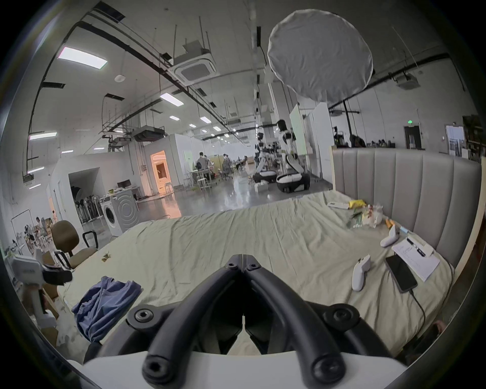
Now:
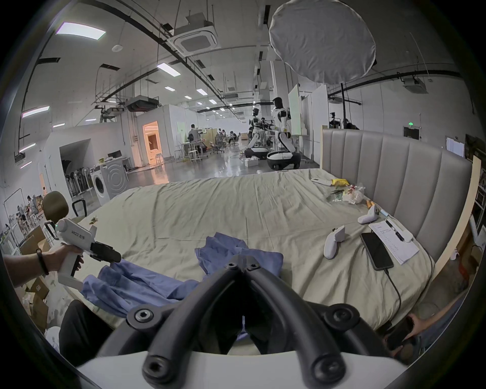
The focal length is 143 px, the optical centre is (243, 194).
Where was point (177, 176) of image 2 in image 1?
[187, 206]
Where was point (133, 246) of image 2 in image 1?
[152, 290]
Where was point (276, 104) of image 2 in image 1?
[279, 127]
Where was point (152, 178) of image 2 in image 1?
[163, 207]
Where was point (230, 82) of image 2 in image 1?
[232, 108]
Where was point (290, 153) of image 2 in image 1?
[299, 174]
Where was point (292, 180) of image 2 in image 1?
[309, 207]
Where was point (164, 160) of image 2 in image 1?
[174, 189]
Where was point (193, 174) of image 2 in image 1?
[204, 202]
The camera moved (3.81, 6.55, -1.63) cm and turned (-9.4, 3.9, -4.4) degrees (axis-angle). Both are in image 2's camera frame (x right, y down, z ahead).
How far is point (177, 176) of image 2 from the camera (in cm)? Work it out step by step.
Same point in image 1: (187, 206)
Lens distortion: too large to triangulate
Estimated depth ≈ 368.9 cm
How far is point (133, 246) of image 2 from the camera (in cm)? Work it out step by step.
Same point in image 1: (152, 290)
Lens distortion: too large to triangulate
Estimated depth ≈ 43.6 cm
